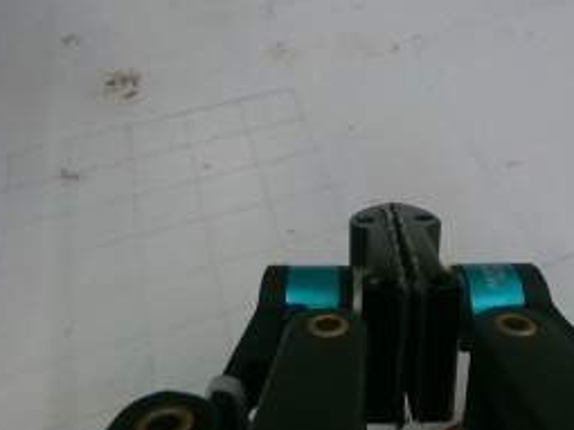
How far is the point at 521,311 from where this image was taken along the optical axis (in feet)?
0.20

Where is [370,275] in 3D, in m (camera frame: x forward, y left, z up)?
(0.073, -0.013, -0.009)

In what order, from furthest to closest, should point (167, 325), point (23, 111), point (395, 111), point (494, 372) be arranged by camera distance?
point (23, 111) > point (395, 111) > point (167, 325) > point (494, 372)

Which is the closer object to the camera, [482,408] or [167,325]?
[482,408]

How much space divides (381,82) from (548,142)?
0.245 feet

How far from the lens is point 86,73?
241 millimetres

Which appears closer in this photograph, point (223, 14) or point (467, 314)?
point (467, 314)

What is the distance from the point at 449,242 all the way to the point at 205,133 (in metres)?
0.11

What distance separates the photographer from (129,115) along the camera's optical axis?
0.22m

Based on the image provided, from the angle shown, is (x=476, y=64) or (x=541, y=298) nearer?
(x=541, y=298)

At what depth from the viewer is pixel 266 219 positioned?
17.6 cm

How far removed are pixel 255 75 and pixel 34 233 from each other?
11.1 centimetres

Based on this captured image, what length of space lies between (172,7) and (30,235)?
14.7 cm

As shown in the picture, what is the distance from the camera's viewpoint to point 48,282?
171 mm

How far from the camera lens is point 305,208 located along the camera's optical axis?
17.7 centimetres

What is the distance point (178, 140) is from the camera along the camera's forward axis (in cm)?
20.6

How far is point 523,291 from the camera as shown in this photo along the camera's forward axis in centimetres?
7.0

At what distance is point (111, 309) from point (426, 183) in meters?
0.12

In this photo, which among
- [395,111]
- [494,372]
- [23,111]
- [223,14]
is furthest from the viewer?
[223,14]

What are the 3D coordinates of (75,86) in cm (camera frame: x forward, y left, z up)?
(23.6, 9.6, 5.8)

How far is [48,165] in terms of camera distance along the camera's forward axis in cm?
20.6

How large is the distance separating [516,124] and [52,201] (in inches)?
7.20

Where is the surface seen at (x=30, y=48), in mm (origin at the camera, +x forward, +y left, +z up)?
(260, 126, 83)
